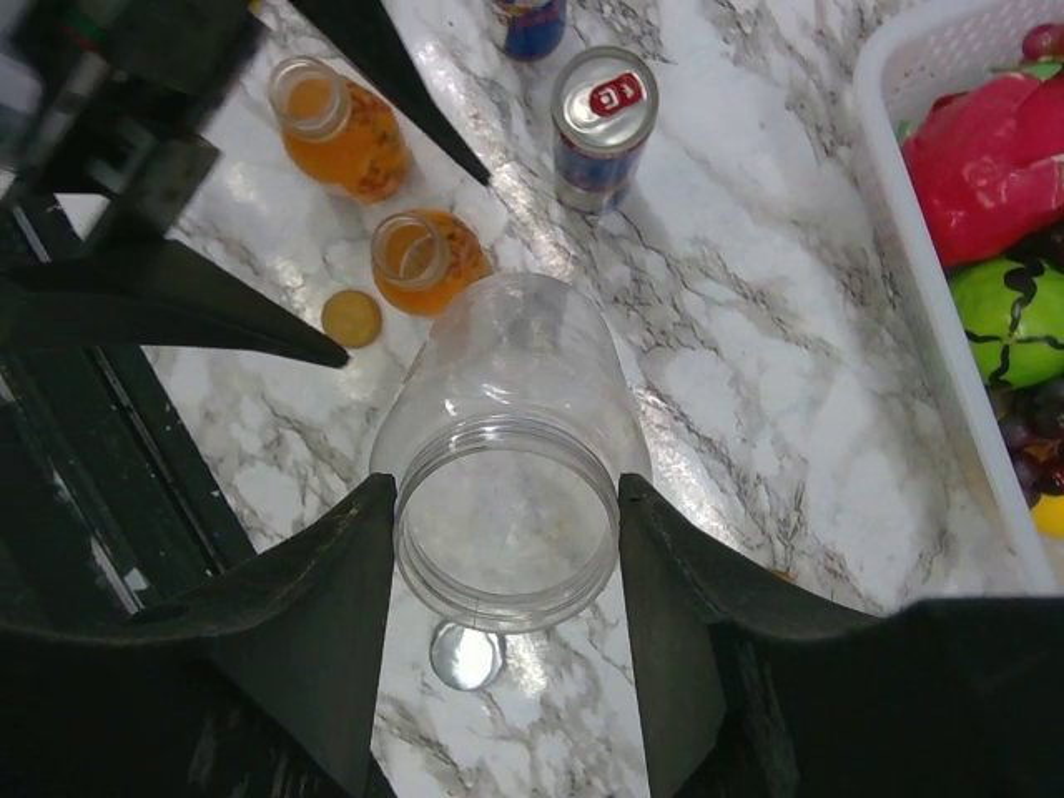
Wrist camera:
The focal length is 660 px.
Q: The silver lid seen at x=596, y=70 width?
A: Approximately 50 mm.
